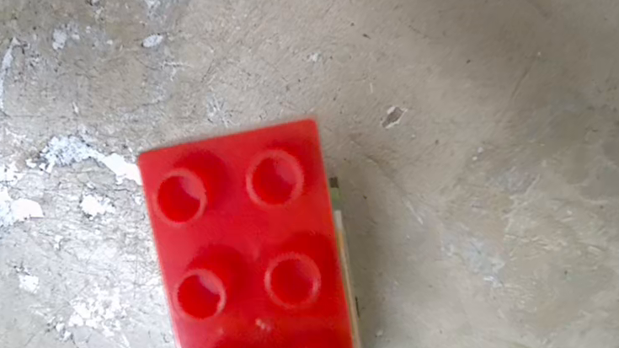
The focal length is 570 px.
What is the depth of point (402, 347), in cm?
24.0
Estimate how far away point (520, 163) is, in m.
0.22
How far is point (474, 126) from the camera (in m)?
0.22
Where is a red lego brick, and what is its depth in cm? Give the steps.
Pixel: (237, 194)
Endpoints: (166, 286), (338, 252)
Size in pixels = sqrt((338 - 166)^2 + (286 - 252)^2) = 175 px
Actual size ≈ 3.1 cm
Depth = focal length * actual size / size in pixels = 570 * 3.1 / 175 = 10.1 cm
